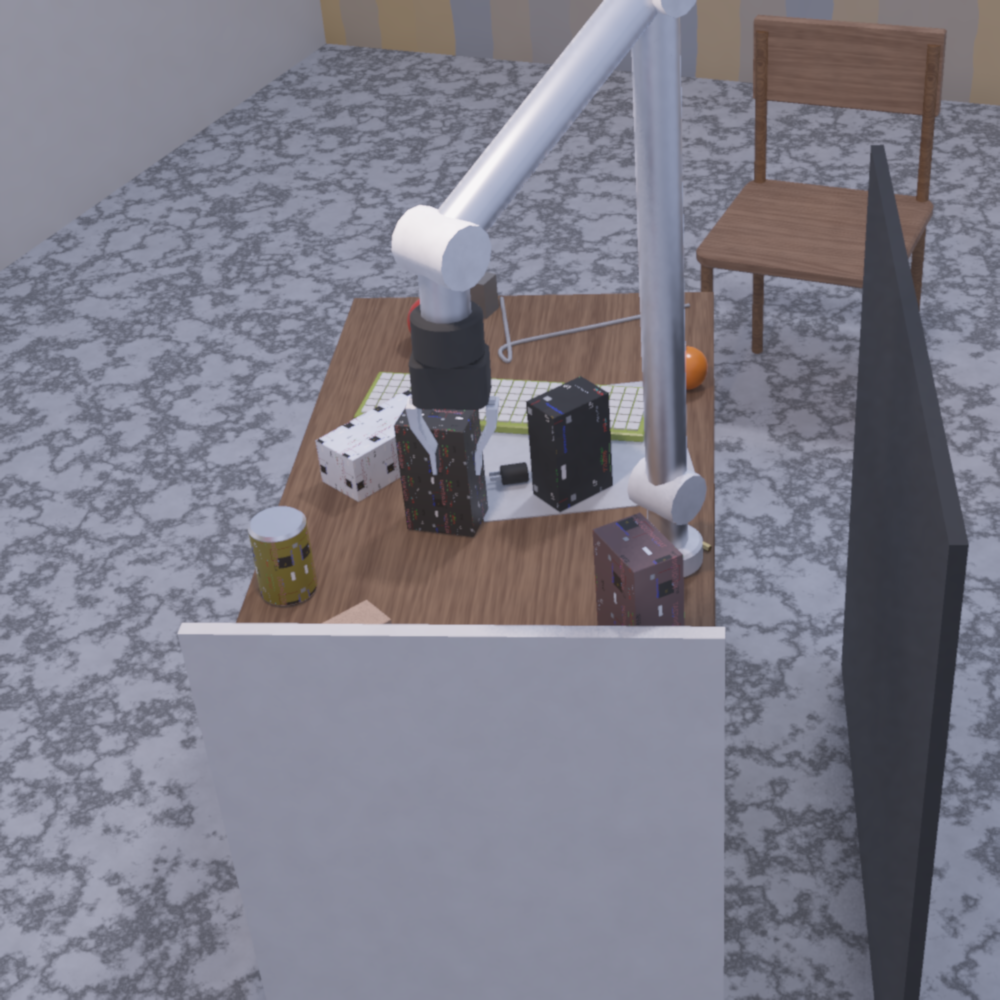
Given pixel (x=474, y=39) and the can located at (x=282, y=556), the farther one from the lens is pixel (x=474, y=39).
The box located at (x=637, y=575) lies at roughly 1.84 m from the camera.
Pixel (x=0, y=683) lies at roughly 3.30 m from the camera.
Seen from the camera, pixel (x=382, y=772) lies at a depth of 2.00 m.
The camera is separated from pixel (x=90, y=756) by 3.10 m.
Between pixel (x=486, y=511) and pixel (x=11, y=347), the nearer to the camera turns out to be pixel (x=486, y=511).
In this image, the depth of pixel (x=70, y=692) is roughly 3.26 m.
